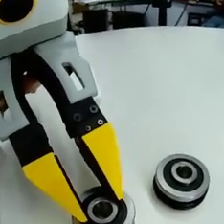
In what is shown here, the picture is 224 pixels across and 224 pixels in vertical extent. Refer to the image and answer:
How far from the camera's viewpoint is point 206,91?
272mm

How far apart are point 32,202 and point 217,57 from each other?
1.438 feet

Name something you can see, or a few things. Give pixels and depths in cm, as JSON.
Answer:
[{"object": "metal wheel", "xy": [107, 217], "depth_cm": 11.2}]

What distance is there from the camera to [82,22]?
11.240 feet

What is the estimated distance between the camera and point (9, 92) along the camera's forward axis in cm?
11.9

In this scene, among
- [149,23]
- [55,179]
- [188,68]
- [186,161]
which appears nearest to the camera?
[55,179]

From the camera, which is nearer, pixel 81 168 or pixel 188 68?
pixel 81 168

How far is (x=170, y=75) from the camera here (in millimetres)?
314

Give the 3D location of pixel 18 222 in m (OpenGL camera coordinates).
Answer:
(-0.074, -0.083, -0.128)

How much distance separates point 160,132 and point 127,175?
6.4 cm

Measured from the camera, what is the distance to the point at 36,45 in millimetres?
128

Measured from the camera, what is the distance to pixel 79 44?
0.481m

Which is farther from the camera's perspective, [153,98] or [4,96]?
[153,98]

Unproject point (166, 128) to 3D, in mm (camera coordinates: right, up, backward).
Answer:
(57, -17, -208)

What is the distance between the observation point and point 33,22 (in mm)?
104

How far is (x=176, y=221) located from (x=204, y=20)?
214.7 cm

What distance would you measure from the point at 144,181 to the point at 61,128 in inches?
4.27

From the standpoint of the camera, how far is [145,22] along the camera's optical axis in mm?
2214
